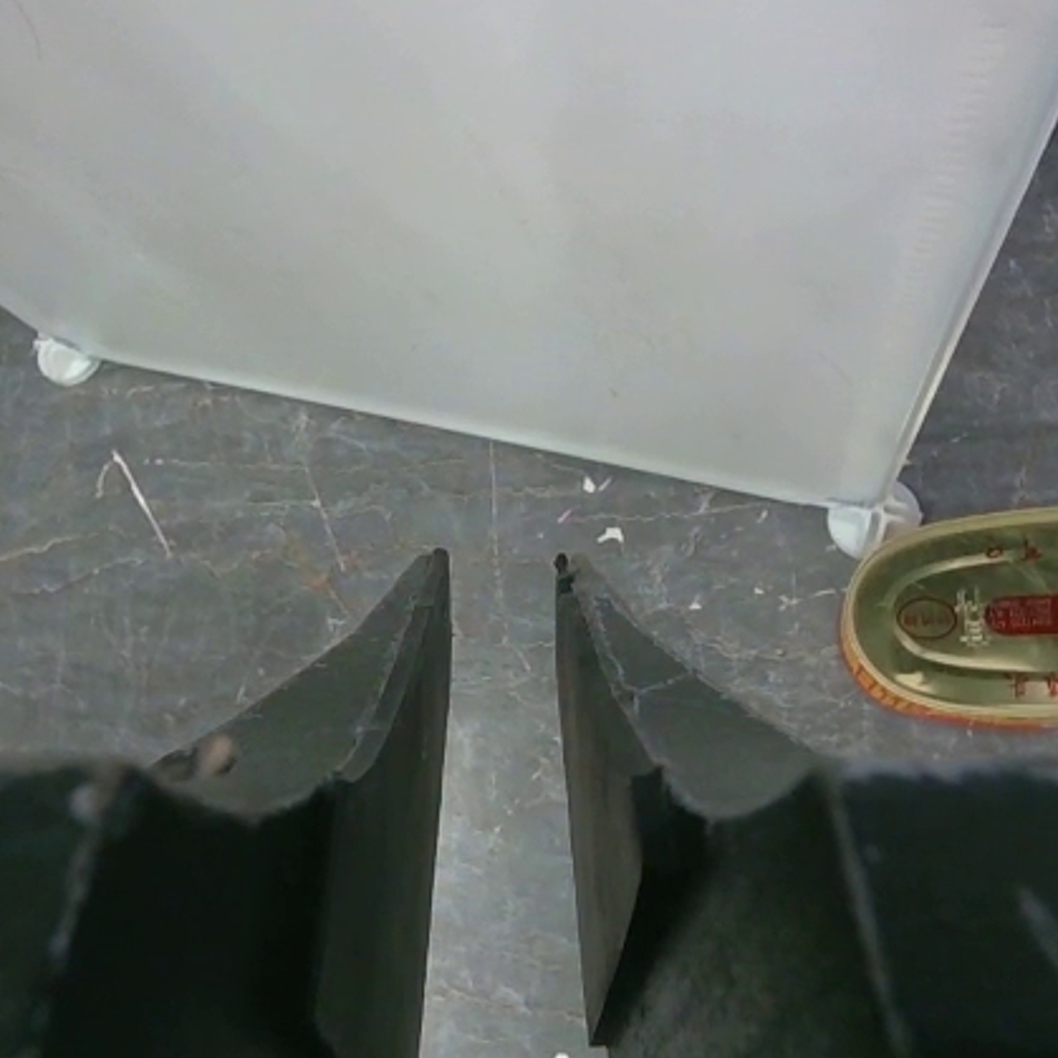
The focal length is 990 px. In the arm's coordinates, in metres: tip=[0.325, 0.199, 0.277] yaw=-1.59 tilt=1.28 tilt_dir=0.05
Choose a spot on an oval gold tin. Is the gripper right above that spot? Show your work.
Oval gold tin: pixel (1026, 617)
Spot straight below the gripper: (657, 761)
Offset right in the image: about 0.134 m
Offset up in the image: about 0.041 m
Image right, in the arm's axes = (cos(yaw), sin(yaw)) = (cos(-1.59), sin(-1.59)) = (-0.019, -1.000)
Image up, in the arm's axes = (-sin(yaw), cos(yaw)) = (1.000, -0.019)
Move = offset right * image right + offset up * image up = 0.134 * (-0.019, -1.000) + 0.041 * (1.000, -0.019) = (0.038, -0.135) m
Target = tip + move = (0.325, 0.199) + (0.038, -0.135) = (0.363, 0.064) m
Distance to move = sqrt(0.038^2 + (-0.135)^2) = 0.140 m
Lined up (within 0.02 m)? 0.140 >= 0.02, so no
